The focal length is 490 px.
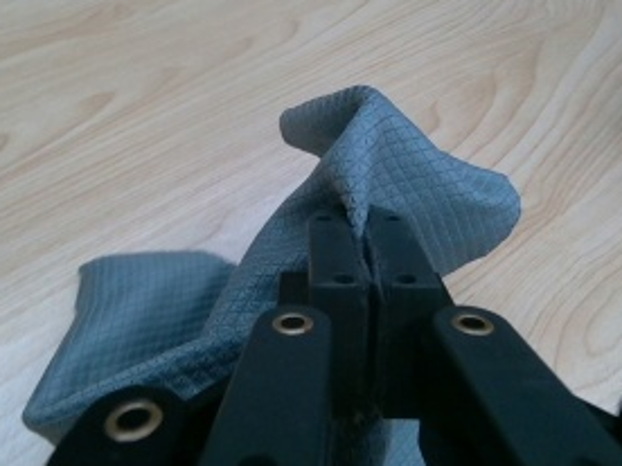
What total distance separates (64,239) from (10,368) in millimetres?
50

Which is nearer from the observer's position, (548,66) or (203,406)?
(203,406)

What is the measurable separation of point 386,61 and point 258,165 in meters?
0.11

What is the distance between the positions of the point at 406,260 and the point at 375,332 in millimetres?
14

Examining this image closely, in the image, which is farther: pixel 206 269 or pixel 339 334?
pixel 206 269

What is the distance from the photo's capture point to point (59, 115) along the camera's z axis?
0.22 meters

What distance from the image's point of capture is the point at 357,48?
0.28 metres

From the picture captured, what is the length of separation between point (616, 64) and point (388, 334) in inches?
12.33

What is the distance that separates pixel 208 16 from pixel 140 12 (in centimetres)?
3.8

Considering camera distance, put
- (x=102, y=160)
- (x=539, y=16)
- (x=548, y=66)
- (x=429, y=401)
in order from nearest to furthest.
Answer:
1. (x=429, y=401)
2. (x=102, y=160)
3. (x=548, y=66)
4. (x=539, y=16)

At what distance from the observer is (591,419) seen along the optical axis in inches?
2.13

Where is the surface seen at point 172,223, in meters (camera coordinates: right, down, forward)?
(-0.056, -0.004, 0.197)

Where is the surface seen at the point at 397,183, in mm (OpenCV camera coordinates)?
(22, -13, 125)

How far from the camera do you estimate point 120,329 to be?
164 mm

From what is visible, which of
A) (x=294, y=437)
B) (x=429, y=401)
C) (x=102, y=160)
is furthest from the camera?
(x=102, y=160)

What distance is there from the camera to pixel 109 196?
20.0cm

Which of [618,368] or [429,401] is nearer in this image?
[429,401]

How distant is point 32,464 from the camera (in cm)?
14.5

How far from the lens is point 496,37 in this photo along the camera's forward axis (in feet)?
1.00

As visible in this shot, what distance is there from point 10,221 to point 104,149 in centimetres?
4.9

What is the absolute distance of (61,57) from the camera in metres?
0.24

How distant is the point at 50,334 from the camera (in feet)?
0.55

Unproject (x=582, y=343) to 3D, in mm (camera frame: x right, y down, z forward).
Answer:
(105, 43, 191)
